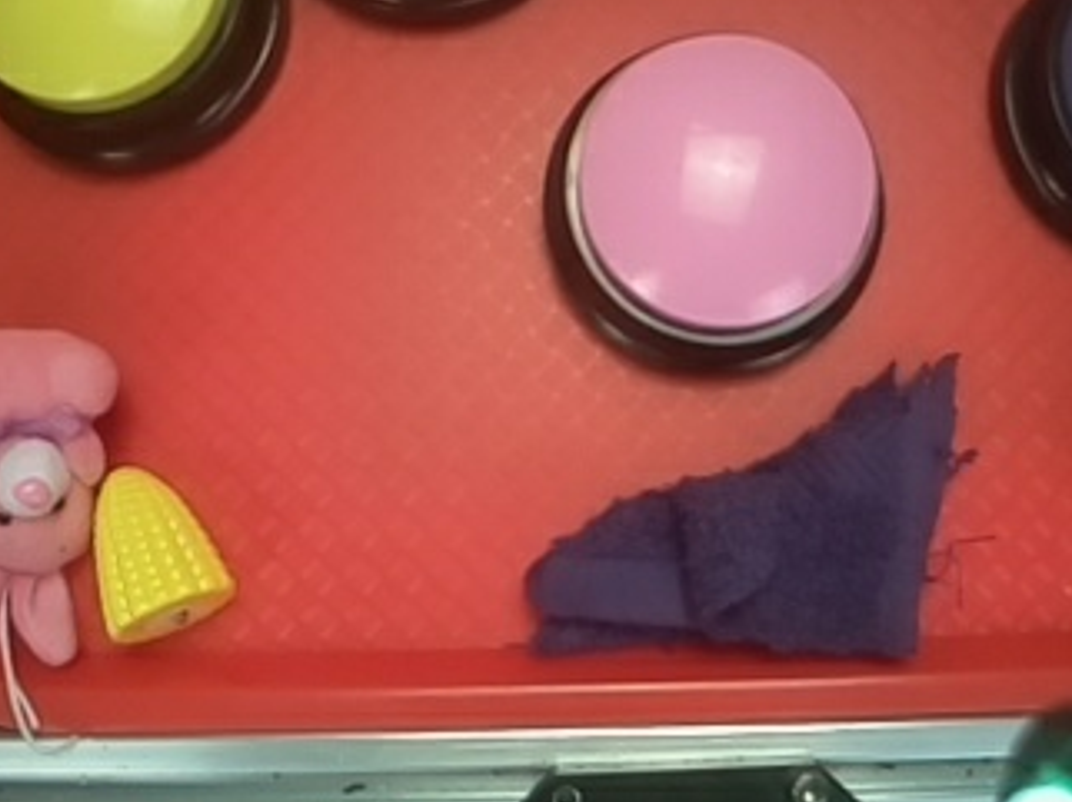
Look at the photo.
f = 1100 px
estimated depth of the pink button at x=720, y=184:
26.5 cm
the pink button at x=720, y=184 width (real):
7.6 cm
